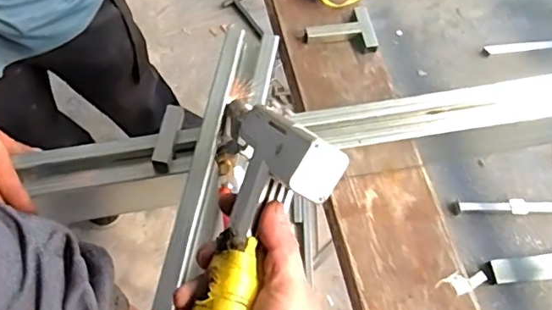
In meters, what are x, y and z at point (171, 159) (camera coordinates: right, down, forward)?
(-0.124, 0.005, 0.623)

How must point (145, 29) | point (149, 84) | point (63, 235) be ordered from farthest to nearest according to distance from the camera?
point (145, 29), point (149, 84), point (63, 235)

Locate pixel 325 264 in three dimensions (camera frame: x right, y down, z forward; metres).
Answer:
(0.126, 0.280, 1.377)

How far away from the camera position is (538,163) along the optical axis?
1.54m

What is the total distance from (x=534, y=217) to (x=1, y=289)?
1.46m

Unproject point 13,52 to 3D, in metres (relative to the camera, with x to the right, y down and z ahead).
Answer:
(-0.379, -0.147, 0.744)

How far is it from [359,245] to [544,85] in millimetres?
334

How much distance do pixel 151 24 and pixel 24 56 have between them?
2.996 feet

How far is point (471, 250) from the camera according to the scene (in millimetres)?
1414

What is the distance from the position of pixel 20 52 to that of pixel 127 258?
71.2 centimetres

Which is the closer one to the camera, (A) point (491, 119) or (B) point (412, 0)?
(A) point (491, 119)

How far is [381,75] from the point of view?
2.790 ft

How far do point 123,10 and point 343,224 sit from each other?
49.5cm

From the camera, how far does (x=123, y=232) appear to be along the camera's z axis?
53.00 inches

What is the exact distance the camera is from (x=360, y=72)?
2.725 feet

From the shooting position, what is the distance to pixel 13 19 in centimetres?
67.9

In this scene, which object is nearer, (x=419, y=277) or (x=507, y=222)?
(x=419, y=277)

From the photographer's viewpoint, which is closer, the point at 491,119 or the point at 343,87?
the point at 491,119

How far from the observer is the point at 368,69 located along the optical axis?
33.02 inches

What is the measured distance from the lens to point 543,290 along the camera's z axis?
4.553ft

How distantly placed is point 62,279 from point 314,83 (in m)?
0.55

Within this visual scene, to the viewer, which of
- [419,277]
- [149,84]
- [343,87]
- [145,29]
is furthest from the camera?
[145,29]

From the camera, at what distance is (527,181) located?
151.1 centimetres
